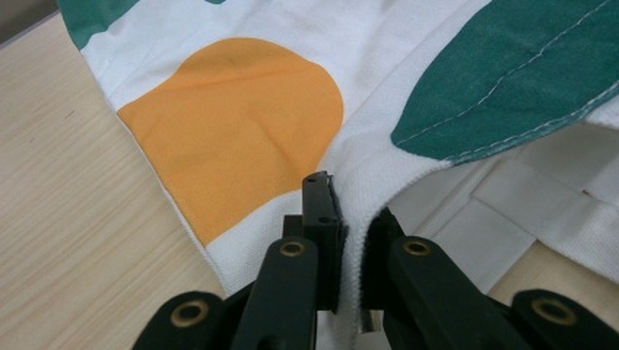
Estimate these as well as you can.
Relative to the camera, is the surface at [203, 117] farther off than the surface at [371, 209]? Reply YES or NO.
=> YES
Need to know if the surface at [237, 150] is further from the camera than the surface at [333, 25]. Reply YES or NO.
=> NO
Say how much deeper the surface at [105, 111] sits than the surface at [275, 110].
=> about 5.2 cm
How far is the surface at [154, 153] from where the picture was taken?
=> about 19.8 cm
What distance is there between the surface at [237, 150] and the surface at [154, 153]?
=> about 5.6 cm
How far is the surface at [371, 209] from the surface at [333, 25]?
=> about 17.8 cm
